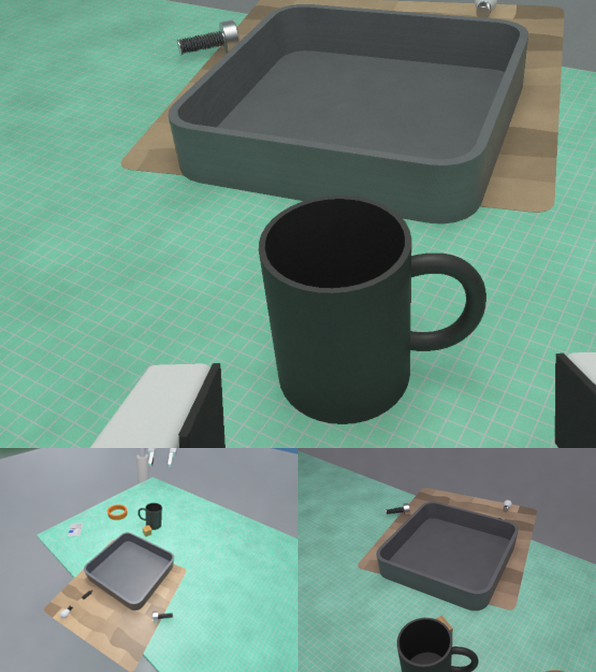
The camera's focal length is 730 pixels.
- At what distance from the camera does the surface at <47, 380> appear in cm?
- Maybe 40.9cm.
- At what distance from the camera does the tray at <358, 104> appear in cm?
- Maybe 61.7cm.
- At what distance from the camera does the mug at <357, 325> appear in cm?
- Maybe 32.6cm.
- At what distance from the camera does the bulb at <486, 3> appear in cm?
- Maybe 72.6cm.
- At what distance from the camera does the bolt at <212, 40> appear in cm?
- Maybe 71.1cm.
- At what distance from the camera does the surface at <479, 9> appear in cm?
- Maybe 72.4cm.
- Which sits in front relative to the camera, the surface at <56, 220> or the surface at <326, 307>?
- It's the surface at <326, 307>.
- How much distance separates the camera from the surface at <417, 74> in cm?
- Roughly 65.1cm.
